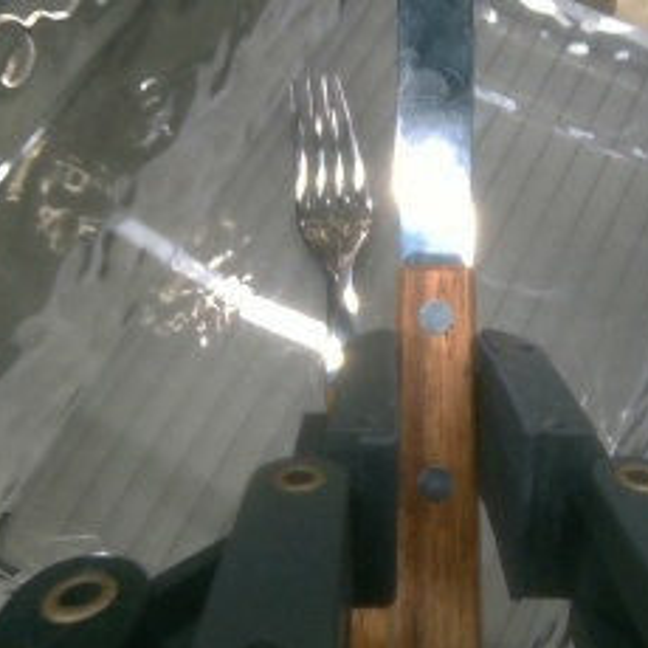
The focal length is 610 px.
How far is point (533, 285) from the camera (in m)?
0.198
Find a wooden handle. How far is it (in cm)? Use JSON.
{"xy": [438, 624], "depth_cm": 8.2}
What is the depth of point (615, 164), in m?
0.211
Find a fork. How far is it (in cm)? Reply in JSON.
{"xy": [331, 173], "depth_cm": 20.7}
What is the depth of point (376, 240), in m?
0.201
